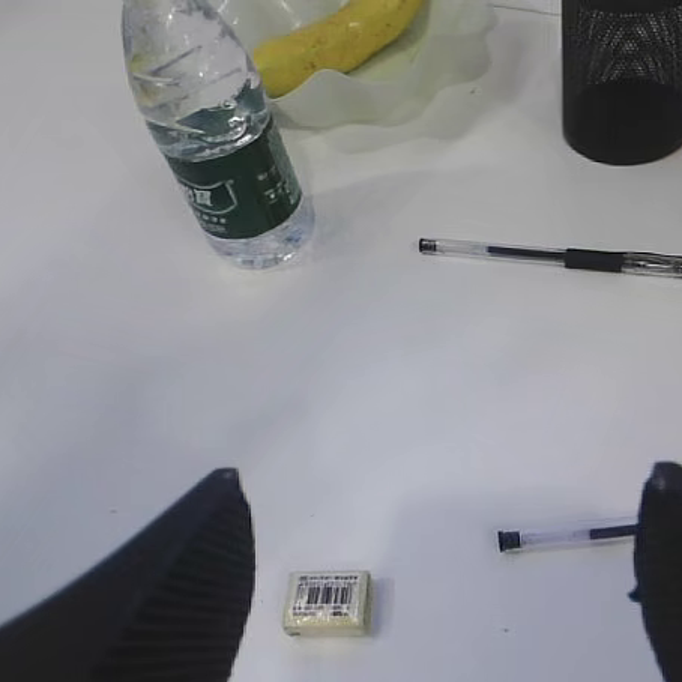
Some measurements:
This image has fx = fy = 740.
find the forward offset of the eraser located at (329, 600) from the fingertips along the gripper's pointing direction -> Roughly 11.9 cm.
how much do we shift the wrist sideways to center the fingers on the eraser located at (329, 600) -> Left 4.0 cm.
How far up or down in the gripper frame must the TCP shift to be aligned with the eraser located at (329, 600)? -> Down 14.0 cm.
